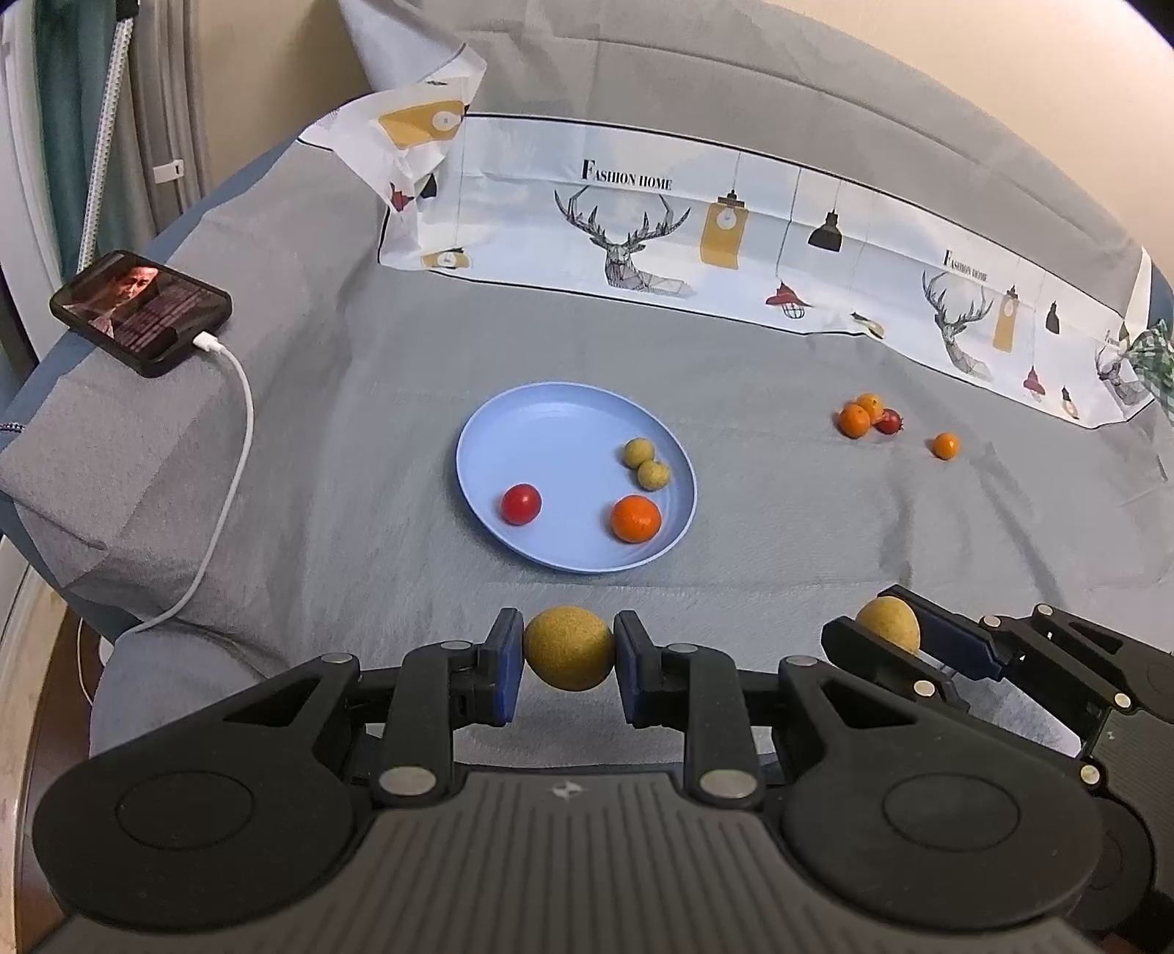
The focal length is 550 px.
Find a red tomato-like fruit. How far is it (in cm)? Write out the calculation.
Location: (521, 503)
Edges: (516, 526), (525, 483)
Apparent span = sqrt((525 - 516)^2 + (526 - 483)^2) = 44 px
Actual span ≈ 3.2 cm
Distance from the camera = focal length * actual span / apparent span = 550 * 3.2 / 44 = 40.0 cm
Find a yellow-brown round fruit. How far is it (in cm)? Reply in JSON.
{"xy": [569, 658], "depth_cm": 12.9}
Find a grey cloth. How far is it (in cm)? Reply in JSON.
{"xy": [352, 410], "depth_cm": 44.9}
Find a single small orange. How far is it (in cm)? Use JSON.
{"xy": [946, 444], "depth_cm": 56.4}
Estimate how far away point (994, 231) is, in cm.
65.6
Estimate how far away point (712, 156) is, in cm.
63.0
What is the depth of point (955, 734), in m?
0.058
